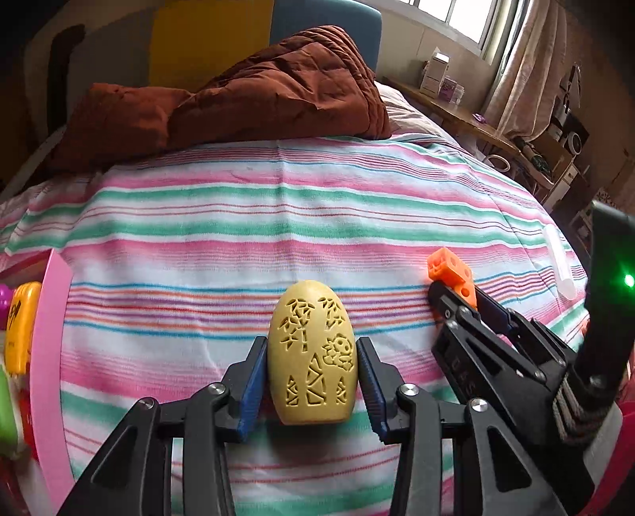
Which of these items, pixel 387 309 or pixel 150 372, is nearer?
pixel 150 372

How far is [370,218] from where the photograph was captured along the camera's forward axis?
20.5cm

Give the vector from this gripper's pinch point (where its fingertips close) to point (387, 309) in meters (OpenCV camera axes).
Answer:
(0.051, -0.013, 0.027)

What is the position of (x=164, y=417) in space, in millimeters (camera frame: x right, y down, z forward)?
(-50, 47, 61)

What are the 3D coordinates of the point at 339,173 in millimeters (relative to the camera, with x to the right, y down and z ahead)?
(28, -106, 234)

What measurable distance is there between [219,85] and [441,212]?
1.224ft

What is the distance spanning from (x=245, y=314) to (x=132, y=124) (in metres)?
0.243

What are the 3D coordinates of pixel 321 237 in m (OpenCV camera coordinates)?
(0.007, -0.030, 0.183)

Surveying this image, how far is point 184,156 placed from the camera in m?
0.214

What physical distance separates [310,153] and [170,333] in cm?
22.7

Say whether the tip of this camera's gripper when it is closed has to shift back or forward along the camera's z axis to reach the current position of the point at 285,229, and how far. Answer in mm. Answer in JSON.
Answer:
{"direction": "forward", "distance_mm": 49}

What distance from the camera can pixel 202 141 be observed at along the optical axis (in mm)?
222

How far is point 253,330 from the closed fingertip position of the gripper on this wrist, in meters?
0.033

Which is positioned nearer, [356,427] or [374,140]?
[356,427]

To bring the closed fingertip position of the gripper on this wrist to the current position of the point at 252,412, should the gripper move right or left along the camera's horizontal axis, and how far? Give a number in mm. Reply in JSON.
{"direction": "left", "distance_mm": 21}

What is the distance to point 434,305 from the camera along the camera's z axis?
161mm

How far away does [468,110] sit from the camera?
0.901 m

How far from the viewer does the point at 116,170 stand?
0.605 feet

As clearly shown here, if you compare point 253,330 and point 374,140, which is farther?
point 374,140

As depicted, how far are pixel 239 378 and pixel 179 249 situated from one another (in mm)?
111

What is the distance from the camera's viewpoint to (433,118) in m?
0.649

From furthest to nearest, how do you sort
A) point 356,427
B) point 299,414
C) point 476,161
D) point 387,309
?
1. point 476,161
2. point 387,309
3. point 356,427
4. point 299,414

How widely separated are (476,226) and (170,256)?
0.314 metres

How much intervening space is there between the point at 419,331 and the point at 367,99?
1.079 feet

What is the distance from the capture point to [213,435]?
2.13 inches

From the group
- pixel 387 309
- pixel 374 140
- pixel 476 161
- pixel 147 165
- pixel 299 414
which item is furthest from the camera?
pixel 476 161

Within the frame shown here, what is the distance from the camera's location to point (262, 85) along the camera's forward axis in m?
0.213
